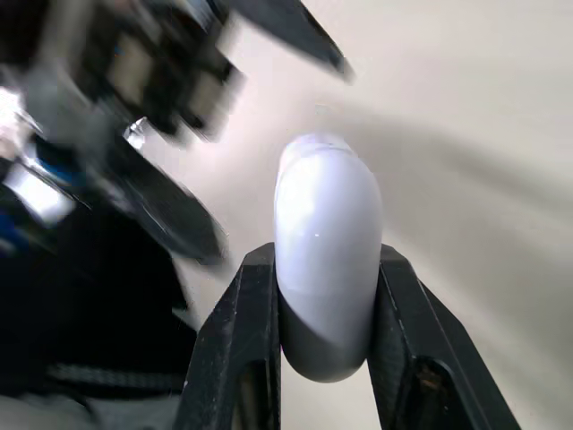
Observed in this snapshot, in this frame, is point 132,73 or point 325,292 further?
point 132,73

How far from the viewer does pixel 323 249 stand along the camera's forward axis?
6.3 centimetres

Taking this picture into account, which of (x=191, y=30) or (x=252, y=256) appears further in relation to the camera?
(x=191, y=30)

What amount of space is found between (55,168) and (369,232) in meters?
0.247

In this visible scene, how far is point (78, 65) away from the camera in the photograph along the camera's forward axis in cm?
12.1

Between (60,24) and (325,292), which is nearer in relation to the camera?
(325,292)

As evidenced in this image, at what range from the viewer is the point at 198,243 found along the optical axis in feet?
0.377

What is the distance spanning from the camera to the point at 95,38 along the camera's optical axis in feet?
0.391

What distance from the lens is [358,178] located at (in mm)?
65

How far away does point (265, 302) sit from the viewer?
66 millimetres

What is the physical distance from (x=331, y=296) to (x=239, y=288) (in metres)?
0.018

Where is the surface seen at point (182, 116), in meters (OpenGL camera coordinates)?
(-0.046, 0.043, -0.150)

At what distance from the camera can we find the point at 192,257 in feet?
0.378

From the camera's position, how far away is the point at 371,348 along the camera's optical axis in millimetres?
75

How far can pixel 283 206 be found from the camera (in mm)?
67

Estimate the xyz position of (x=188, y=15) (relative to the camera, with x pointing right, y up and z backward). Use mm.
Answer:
(-37, 75, -129)

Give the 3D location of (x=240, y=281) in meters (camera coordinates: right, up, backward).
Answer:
(-0.010, -0.013, -0.072)

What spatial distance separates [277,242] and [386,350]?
2.9 cm

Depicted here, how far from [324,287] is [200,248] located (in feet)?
0.199

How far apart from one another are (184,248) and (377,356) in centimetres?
7.2
